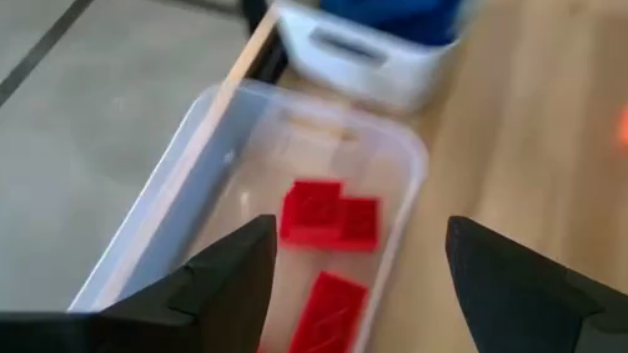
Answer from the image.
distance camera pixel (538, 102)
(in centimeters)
31.1 centimeters
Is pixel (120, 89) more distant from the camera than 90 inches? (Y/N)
N
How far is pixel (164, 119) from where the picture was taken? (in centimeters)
138.9 centimeters
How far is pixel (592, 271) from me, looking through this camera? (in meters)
0.255 meters
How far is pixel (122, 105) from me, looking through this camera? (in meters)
1.433 meters
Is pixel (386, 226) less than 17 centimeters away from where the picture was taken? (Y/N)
N
